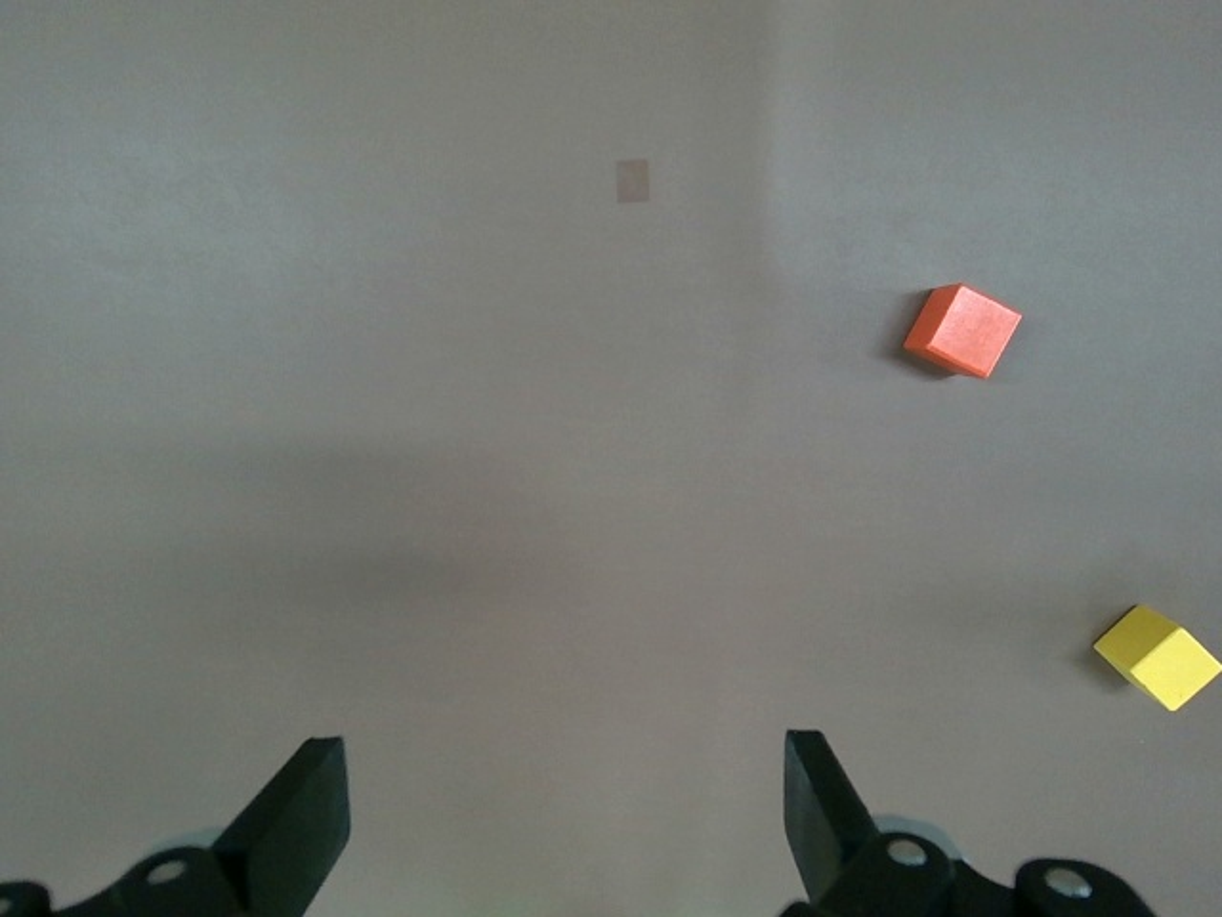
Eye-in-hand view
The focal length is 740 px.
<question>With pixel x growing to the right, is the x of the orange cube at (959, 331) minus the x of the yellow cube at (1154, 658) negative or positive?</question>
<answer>negative</answer>
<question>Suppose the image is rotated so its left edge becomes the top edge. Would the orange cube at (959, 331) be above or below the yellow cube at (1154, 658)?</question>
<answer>above</answer>
